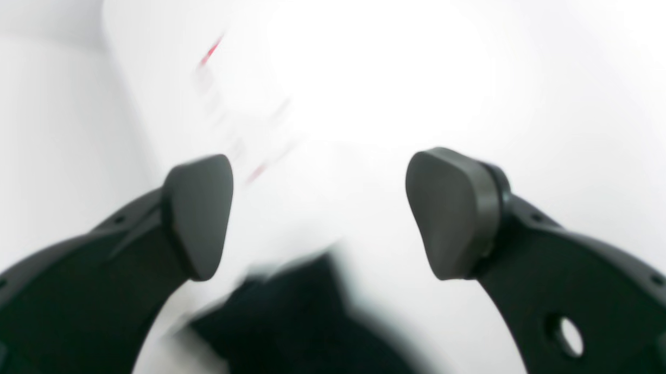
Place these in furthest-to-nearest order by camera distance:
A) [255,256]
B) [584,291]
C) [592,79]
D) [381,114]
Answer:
[255,256] > [381,114] > [592,79] > [584,291]

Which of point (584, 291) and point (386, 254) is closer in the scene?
point (584, 291)

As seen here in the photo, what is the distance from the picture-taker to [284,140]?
28.5cm

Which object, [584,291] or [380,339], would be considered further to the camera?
[380,339]

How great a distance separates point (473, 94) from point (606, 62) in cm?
6.7

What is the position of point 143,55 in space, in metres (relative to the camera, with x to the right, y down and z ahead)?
(-0.263, -0.183, 0.408)

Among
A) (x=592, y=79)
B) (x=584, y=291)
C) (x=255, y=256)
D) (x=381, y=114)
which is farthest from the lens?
(x=255, y=256)

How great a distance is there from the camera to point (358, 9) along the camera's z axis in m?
0.235

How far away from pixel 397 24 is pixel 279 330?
27.3cm

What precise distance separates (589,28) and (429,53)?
8.8cm

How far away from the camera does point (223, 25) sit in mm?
320

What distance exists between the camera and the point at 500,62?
0.185 m

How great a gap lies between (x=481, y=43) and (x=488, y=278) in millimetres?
172

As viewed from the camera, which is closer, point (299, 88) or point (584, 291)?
point (584, 291)

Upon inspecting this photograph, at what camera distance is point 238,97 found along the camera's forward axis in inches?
12.33

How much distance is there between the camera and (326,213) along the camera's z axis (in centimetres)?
26.5

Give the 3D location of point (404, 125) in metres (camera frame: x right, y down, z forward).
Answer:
(0.053, -0.046, 0.221)

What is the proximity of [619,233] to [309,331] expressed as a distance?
0.765ft

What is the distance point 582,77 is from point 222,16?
12.87 inches

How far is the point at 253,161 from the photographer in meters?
0.308

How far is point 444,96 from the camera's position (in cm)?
20.4

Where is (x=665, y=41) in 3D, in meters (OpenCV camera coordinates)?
(0.169, -0.074, 0.145)

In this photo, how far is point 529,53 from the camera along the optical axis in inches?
6.97
